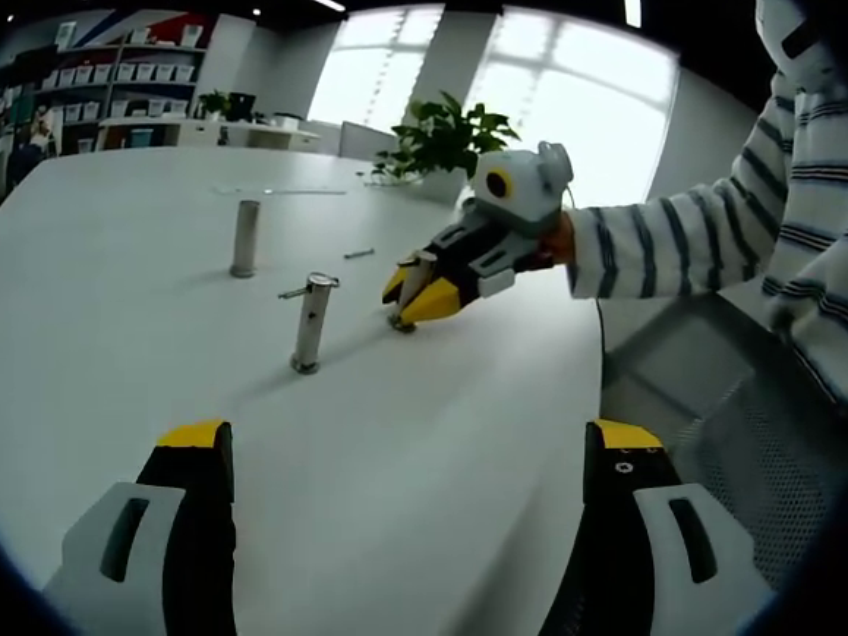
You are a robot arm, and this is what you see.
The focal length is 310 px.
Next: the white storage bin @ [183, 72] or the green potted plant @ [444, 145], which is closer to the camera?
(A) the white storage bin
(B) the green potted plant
(B) the green potted plant
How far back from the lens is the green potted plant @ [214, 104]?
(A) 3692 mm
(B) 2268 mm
(B) 2268 mm
